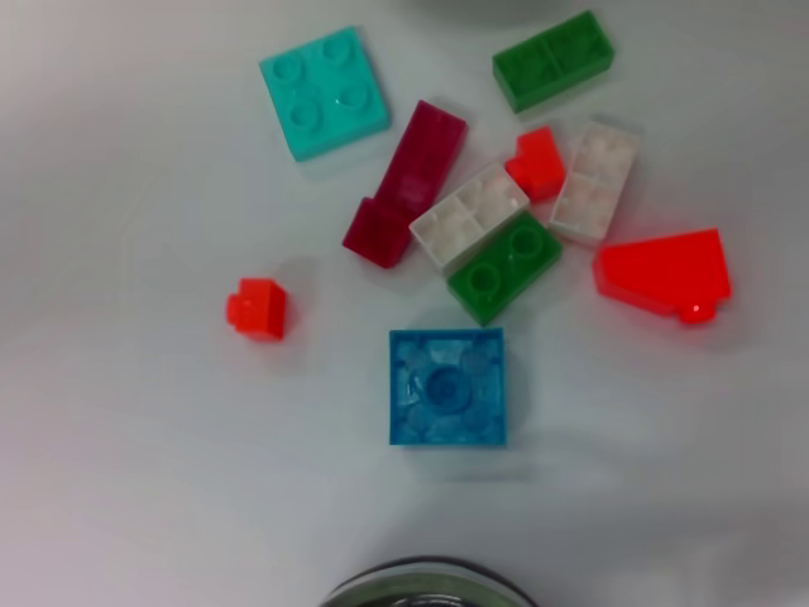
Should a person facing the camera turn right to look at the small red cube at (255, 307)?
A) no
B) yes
B) yes
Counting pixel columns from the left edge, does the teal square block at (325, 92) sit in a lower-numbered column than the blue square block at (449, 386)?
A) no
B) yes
B) yes
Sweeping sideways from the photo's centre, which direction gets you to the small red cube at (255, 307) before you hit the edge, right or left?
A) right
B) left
B) left
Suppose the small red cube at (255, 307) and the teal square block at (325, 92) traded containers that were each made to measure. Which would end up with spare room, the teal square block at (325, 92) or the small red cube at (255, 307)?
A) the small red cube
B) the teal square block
A) the small red cube
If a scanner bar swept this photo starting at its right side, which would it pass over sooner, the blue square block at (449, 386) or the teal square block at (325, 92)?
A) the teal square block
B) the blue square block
B) the blue square block
